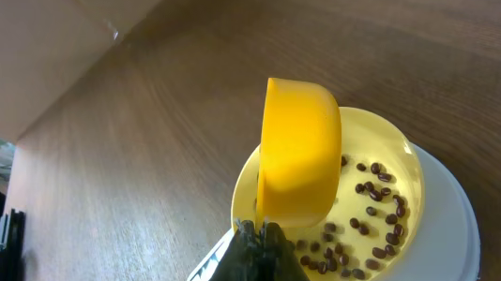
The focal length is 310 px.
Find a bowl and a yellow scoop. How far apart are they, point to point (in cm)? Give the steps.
Bowl: pixel (375, 143), depth ≈ 20.4 cm
Yellow scoop: pixel (300, 144), depth ≈ 11.5 cm
Offset across the image ≈ 6.2 cm
Depth offset = 20.4 - 11.5 = 8.9 cm
Total distance = √(offset across the image² + depth offset²) = √(6.2² + 8.9²) = 10.8 cm
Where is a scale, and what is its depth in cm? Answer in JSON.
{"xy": [436, 271], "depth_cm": 16.8}
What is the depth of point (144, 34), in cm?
74.4
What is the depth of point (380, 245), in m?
0.18
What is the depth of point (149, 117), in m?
0.50
